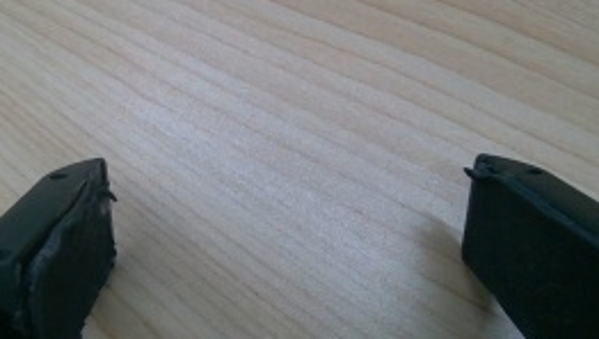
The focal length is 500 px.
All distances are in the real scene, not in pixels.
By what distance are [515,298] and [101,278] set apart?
0.070 metres

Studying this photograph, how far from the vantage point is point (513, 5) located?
0.145m

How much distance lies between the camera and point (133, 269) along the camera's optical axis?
0.102 m

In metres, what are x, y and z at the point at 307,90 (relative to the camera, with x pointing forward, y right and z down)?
(0.126, 0.002, -0.020)

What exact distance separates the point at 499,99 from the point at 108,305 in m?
0.104

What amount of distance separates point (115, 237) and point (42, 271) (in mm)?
46

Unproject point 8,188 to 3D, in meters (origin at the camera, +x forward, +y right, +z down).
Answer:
(0.107, -0.066, 0.005)

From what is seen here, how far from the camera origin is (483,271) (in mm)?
101

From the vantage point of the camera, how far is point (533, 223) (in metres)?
0.076

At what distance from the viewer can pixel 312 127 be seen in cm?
12.2

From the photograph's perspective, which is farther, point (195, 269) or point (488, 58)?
point (488, 58)

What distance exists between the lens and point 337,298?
10.3 centimetres

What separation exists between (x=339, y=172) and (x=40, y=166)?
7.0cm

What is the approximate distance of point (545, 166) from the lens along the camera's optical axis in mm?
123

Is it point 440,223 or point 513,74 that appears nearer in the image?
point 440,223

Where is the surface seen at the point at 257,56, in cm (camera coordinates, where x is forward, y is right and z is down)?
(13.0, -1.1, -3.0)

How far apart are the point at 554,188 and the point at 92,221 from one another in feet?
0.236

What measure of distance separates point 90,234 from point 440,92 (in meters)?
0.091

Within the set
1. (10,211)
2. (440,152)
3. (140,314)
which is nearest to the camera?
(10,211)

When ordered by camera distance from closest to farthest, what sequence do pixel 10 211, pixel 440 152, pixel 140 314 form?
pixel 10 211
pixel 140 314
pixel 440 152

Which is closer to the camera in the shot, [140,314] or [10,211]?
[10,211]

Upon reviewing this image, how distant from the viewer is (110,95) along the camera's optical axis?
12.1cm

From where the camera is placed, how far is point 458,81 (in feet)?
0.432
